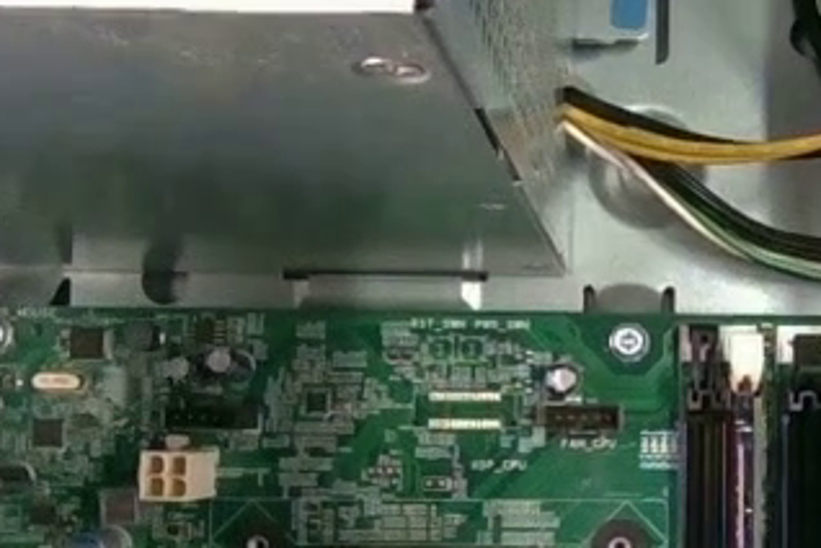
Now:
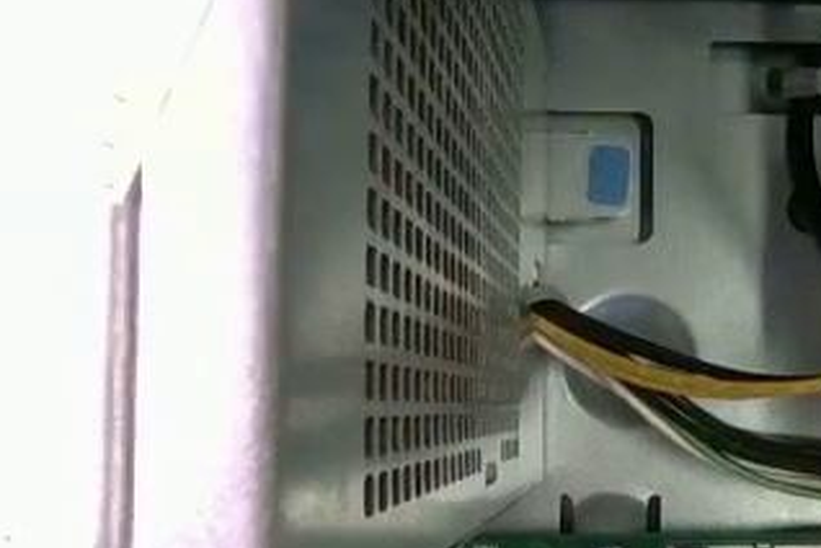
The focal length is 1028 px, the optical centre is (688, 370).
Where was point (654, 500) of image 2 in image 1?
[669, 290]
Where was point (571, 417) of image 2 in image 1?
[595, 220]
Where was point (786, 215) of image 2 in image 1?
[788, 40]
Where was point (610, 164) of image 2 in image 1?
out of view
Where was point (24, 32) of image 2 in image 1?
out of view
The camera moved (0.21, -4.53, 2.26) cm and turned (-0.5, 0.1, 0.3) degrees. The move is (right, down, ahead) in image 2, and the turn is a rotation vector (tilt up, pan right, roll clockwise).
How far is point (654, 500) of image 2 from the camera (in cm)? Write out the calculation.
Match in image 1: (669, 290)
Lens distortion: small
With the camera's turn undone = (669, 290) rotated by (0.5, -0.1, -0.3) degrees = (667, 281)
Shift in y = 281 - 500 = -219 px
Pixels from centre = 281 - 370 = -89 px
Depth = (focal length * move down - pixels from centre * move ahead) / shift = (1028 * (-4.53) - (-89) * 2.26) / (-219) = (-4656.84 - (-201.14)) / (-219) = -4455.7 / (-219) = 20.3 cm
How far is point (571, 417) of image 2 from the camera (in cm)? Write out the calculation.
Match in image 1: (595, 220)
Lens distortion: small
With the camera's turn undone = (595, 220) rotated by (0.5, -0.1, -0.3) degrees = (592, 211)
Shift in y = 211 - 417 = -206 px
Pixels from centre = 211 - 370 = -159 px
Depth = (focal length * move down - pixels from centre * move ahead) / shift = (1028 * (-4.53) - (-159) * 2.26) / (-206) = (-4656.84 - (-359.34)) / (-206) = -4297.5 / (-206) = 20.9 cm
